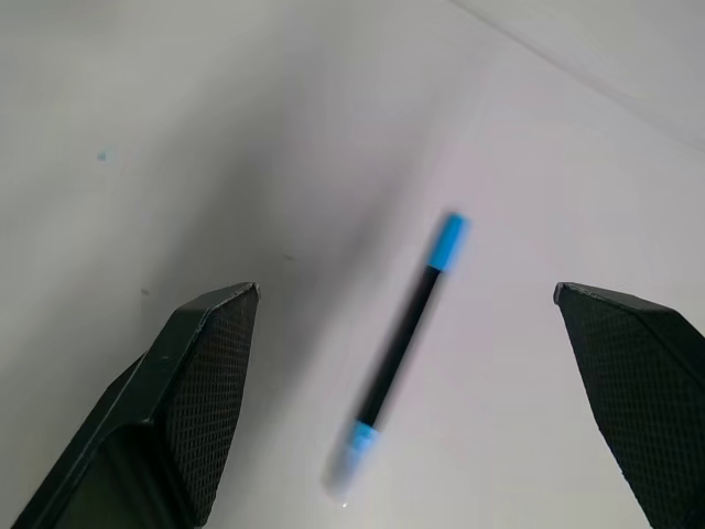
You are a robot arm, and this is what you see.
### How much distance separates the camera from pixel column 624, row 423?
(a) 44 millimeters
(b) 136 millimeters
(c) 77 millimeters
c

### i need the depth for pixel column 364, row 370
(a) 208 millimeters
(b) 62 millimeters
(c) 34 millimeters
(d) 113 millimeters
a

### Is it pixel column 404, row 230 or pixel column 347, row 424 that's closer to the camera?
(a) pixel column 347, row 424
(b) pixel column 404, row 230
a

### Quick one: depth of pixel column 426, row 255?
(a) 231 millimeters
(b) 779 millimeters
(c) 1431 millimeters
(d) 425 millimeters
a

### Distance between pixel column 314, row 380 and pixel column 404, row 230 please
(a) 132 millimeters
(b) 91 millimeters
b

